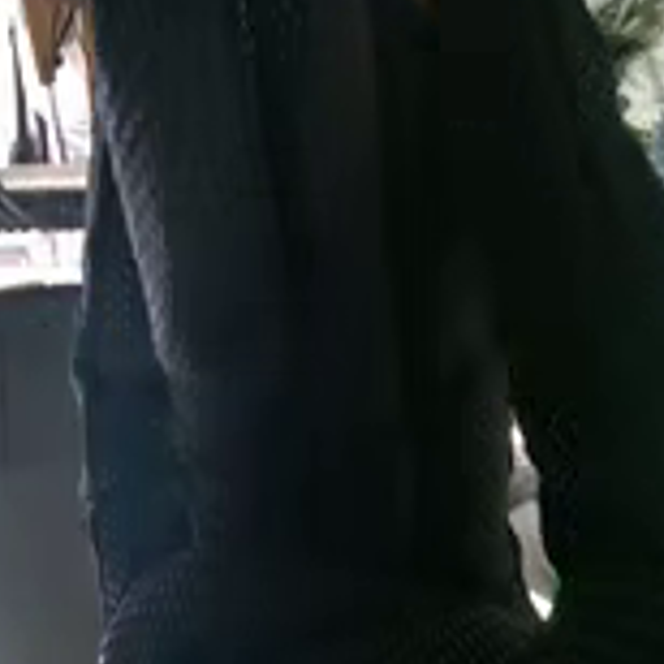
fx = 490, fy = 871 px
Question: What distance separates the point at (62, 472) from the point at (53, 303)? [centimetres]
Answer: 14.3

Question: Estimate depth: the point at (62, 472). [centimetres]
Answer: 71.0

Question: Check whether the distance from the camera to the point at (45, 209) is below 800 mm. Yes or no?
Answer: Yes

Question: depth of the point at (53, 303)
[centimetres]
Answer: 71.2

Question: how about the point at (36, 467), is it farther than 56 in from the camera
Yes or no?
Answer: No

